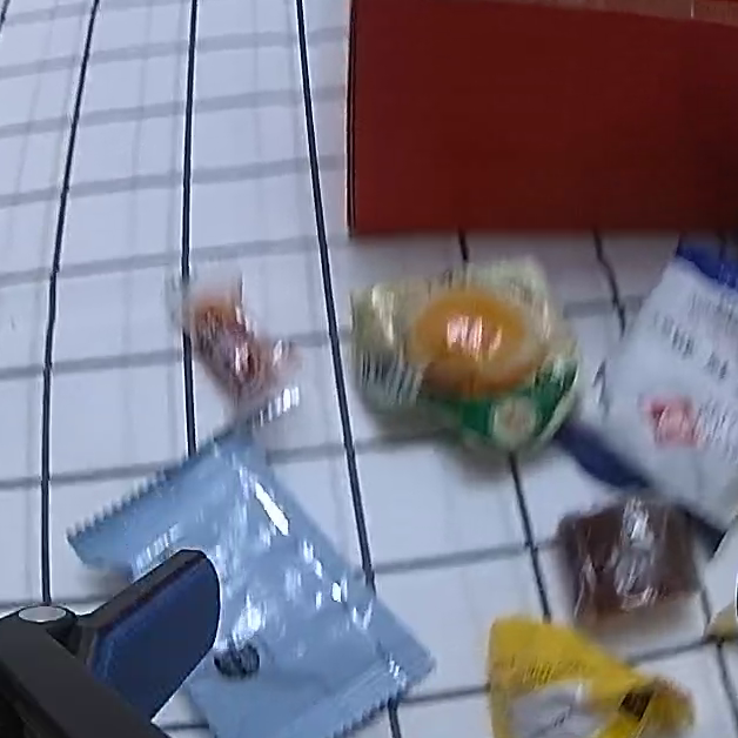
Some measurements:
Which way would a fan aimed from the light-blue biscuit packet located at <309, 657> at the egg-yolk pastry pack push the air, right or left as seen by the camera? right
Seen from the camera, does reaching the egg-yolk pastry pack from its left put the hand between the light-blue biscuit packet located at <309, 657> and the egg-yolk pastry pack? yes
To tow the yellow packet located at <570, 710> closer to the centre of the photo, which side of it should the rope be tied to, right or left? left
